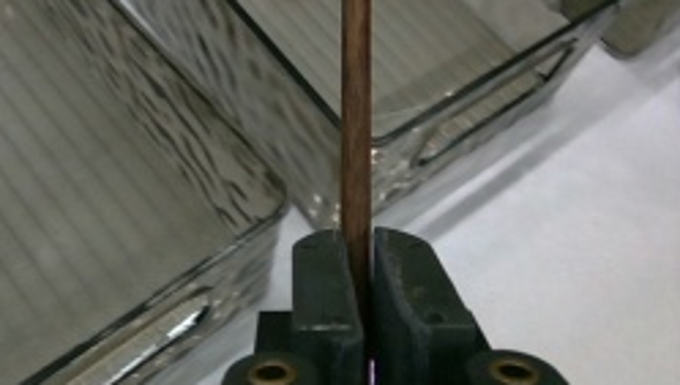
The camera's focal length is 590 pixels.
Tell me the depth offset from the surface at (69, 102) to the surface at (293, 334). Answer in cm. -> -18.7 cm.
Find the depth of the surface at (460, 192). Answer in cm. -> 27.4 cm.
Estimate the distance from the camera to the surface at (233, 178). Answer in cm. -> 20.6 cm.
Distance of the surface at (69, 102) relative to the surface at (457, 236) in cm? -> 18.3 cm.
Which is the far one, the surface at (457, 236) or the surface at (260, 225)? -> The surface at (457, 236).
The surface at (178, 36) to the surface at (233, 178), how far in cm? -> 9.4 cm.
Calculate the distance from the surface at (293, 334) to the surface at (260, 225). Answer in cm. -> 9.3 cm.
